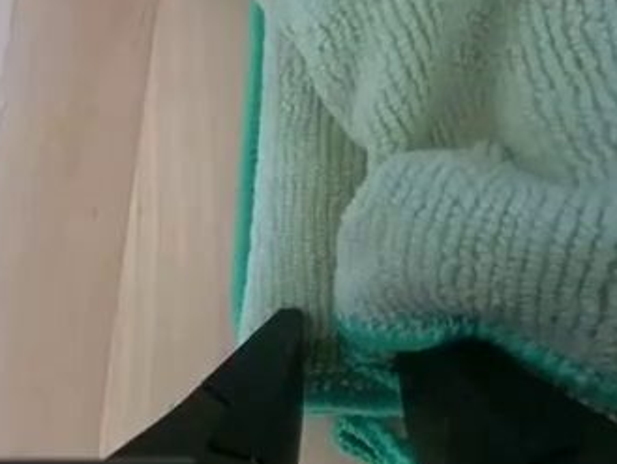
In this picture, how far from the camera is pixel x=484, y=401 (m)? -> roughly 0.070 m
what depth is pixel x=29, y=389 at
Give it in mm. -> roughly 134 mm
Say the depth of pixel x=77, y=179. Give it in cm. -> roughly 13.7 cm
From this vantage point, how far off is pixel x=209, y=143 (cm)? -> roughly 12.9 cm
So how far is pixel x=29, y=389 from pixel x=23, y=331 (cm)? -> roughly 1.3 cm
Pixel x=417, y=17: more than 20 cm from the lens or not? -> no
